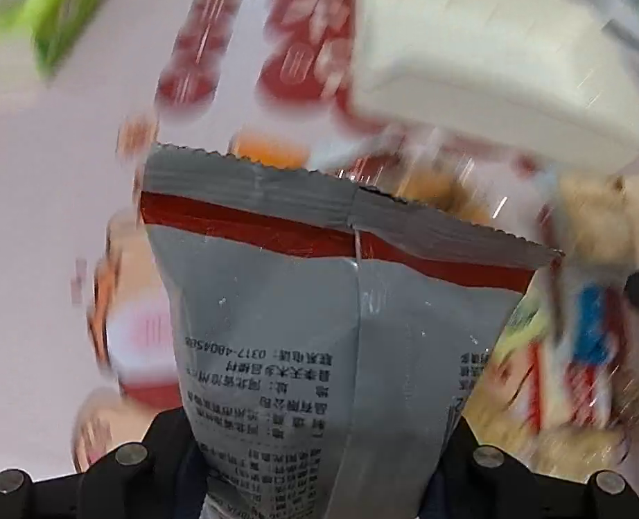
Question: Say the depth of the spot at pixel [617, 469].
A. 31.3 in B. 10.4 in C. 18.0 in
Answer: B. 10.4 in

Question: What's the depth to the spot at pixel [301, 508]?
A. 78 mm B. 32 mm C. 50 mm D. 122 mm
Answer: A. 78 mm

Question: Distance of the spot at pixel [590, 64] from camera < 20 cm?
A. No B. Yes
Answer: A. No

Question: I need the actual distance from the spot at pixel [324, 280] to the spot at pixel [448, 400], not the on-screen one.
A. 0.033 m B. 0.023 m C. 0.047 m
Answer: A. 0.033 m

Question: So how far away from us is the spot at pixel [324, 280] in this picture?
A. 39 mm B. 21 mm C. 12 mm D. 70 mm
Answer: D. 70 mm

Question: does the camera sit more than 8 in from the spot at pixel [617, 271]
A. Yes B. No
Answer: A. Yes

